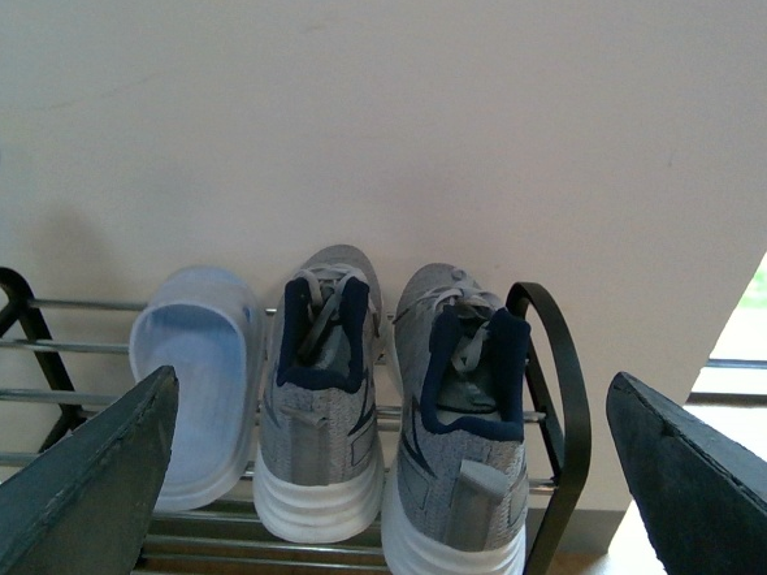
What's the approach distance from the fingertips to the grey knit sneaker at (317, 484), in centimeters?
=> 11.0 cm forward.
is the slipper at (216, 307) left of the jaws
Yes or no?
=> Yes.
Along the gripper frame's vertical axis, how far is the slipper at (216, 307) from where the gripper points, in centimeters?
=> The gripper should go 13.9 cm down.
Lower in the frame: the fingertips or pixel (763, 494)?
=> In the frame, pixel (763, 494) appears lower than the fingertips.
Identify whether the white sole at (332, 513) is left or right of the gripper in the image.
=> Pretty sure it's left.
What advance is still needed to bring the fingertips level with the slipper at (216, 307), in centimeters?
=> Around 22.9 cm to go.
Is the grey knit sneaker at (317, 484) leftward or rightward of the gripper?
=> The grey knit sneaker at (317, 484)? left.
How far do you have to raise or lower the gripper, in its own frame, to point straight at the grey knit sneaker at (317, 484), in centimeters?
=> Move 17.5 cm down.
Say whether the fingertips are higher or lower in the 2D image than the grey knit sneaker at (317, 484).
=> The fingertips are higher in the 2D image.
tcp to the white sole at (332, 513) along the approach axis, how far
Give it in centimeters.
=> Estimated 10.3 cm.
